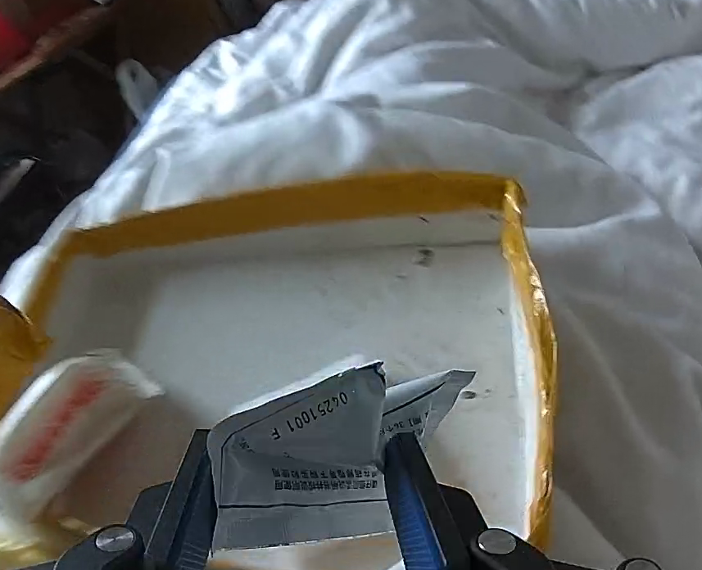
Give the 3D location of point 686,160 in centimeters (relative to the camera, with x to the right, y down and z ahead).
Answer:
(33.3, -12.6, 40.7)

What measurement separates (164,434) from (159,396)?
0.083 ft

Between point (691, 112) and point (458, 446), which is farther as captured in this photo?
point (691, 112)

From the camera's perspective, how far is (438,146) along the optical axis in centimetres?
30.4

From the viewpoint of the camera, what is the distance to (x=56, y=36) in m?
1.54

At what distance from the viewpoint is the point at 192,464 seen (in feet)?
0.32

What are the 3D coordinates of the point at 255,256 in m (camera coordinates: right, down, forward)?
(-0.059, -0.018, 0.307)

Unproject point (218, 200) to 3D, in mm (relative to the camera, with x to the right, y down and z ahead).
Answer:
(-77, -50, 286)

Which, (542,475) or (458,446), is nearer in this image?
(542,475)

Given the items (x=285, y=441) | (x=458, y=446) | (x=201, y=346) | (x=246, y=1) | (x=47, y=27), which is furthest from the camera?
(x=246, y=1)

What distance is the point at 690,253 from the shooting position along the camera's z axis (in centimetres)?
27.5

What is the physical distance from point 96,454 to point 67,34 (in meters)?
1.84

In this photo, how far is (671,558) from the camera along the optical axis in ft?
0.55

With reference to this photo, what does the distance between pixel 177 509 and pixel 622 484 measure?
19.2cm

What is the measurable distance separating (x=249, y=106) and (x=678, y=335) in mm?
495

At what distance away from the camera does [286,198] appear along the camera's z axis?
280 mm

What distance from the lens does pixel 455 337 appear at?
0.799 ft

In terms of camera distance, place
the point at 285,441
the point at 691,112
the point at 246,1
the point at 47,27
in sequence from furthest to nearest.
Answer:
the point at 246,1 > the point at 47,27 > the point at 691,112 > the point at 285,441

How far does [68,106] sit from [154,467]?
7.843 ft

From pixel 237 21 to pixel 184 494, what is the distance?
241.9 centimetres

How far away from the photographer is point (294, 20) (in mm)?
692

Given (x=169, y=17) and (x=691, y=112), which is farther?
(x=169, y=17)

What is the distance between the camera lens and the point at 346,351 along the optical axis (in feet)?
0.83
